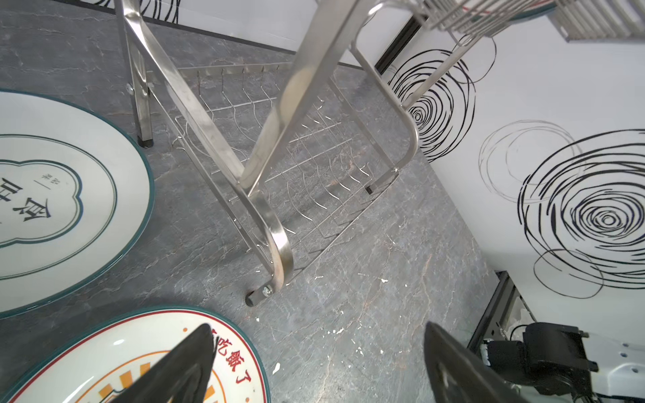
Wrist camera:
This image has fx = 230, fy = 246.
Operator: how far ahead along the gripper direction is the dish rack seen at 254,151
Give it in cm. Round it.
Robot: About 7cm.
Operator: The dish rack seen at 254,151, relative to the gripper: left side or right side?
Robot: I'd say left.
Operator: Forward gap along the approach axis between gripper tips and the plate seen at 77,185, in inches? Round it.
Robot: 6in in the pointing direction.
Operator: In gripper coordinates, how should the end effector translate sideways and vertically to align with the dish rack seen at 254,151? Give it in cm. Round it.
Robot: It's 4cm to the left and 5cm up.
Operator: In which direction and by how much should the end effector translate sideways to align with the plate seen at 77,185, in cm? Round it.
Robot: Looks like 24cm to the left.
